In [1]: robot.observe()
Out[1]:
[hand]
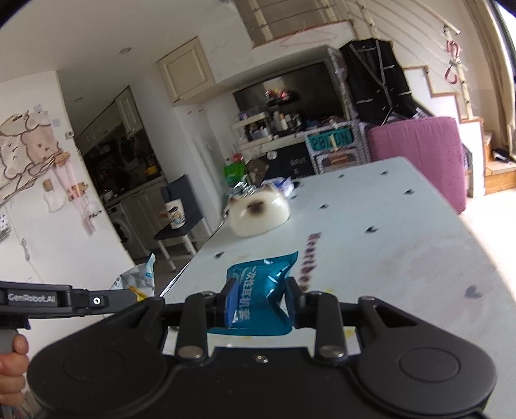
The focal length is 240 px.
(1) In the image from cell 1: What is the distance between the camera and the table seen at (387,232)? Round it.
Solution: Estimated at 46 centimetres.
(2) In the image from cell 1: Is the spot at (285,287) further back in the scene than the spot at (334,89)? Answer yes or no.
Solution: no
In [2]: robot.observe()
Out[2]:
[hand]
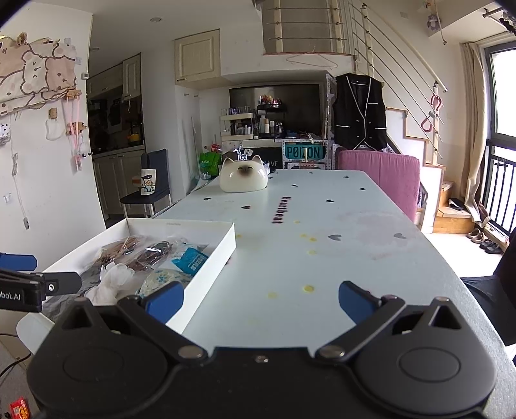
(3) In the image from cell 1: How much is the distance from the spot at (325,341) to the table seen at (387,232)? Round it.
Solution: They're about 47 centimetres apart.
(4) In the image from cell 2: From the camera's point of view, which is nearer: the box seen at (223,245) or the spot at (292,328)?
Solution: That's the spot at (292,328).
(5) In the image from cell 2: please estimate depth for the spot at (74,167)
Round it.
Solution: Roughly 107 centimetres from the viewpoint.
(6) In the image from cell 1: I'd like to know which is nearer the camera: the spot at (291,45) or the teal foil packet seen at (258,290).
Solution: The teal foil packet seen at (258,290), by the look of it.
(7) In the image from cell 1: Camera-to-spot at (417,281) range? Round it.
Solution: 31 centimetres or so.
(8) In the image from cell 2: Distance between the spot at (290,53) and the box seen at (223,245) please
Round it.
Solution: Roughly 199 centimetres.
